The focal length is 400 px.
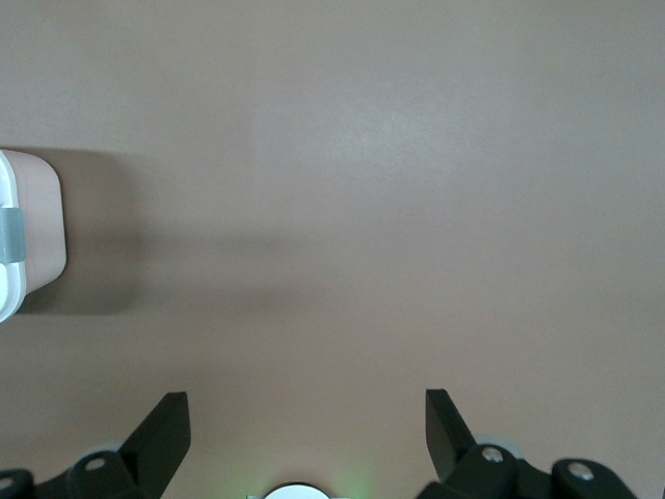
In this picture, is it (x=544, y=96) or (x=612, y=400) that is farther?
(x=612, y=400)

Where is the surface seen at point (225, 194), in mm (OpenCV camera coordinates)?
(-166, -86, 613)

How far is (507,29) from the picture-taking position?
22.89 inches

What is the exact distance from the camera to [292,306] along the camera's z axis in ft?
2.131

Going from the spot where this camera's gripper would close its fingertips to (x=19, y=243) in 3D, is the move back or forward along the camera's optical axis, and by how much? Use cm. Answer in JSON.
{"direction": "forward", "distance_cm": 29.9}

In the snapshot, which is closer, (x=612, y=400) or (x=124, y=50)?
(x=124, y=50)

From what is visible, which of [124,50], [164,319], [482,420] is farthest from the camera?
[482,420]

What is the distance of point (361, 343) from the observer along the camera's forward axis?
0.666m

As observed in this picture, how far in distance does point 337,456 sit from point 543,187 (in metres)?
0.569

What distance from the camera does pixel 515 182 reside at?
0.624 metres

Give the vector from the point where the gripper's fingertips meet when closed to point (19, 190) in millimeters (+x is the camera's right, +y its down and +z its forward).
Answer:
(-356, -130, 299)

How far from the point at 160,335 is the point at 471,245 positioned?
522 mm

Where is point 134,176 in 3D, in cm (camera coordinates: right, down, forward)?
(-30.2, -11.3, 60.3)

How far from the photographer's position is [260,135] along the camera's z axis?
598mm

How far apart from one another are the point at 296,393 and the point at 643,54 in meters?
0.753

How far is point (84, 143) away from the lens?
0.591m

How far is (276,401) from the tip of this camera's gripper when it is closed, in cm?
55.9

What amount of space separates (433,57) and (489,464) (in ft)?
1.968

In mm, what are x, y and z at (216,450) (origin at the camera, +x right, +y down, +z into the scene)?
(-206, 347, 694)

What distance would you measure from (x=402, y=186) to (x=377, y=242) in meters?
0.095

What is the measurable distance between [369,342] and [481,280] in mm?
209

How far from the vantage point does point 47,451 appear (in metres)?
0.684

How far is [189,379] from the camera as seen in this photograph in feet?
2.190

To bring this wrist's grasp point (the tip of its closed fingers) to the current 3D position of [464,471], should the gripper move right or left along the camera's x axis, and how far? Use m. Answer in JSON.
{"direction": "right", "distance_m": 0.044}

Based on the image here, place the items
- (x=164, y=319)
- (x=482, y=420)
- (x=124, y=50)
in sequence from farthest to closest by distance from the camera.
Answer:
1. (x=482, y=420)
2. (x=164, y=319)
3. (x=124, y=50)

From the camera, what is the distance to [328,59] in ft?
1.907
